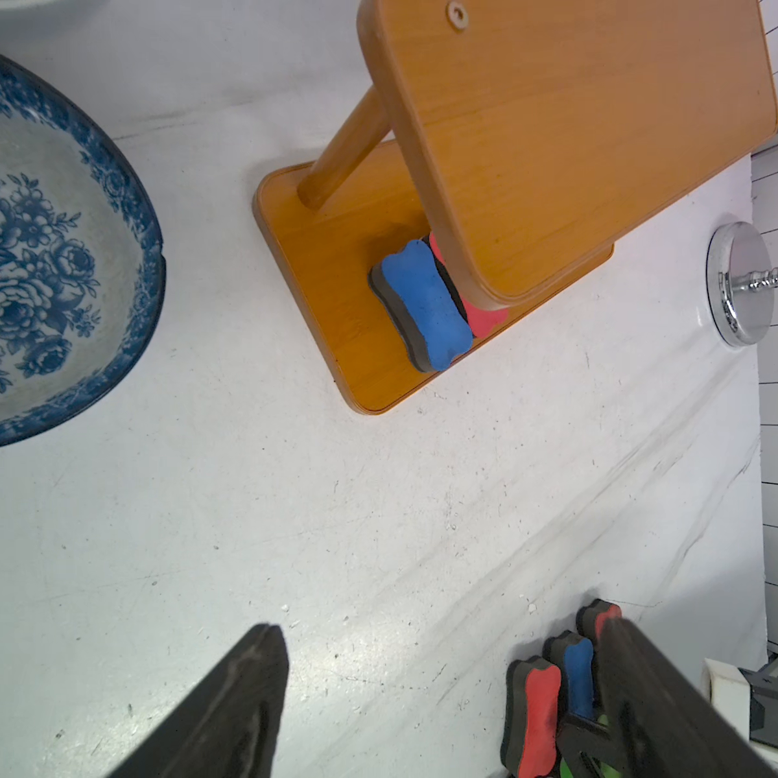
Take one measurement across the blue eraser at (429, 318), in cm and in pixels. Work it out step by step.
Actual span ≈ 6.7 cm
Opposite edges: (395, 254), (452, 361)
Apparent span = √((452 − 395)² + (361 − 254)²) = 121 px
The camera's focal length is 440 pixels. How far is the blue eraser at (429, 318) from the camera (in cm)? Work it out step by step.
Distance from the camera = focal length × actual span ÷ apparent span = 440 × 6.7 ÷ 121 = 24.4 cm
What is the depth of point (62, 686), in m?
0.18
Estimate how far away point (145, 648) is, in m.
0.20
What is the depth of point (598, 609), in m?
0.37
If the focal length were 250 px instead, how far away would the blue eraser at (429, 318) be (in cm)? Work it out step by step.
Distance from the camera = focal length × actual span ÷ apparent span = 250 × 6.7 ÷ 121 = 13.8 cm
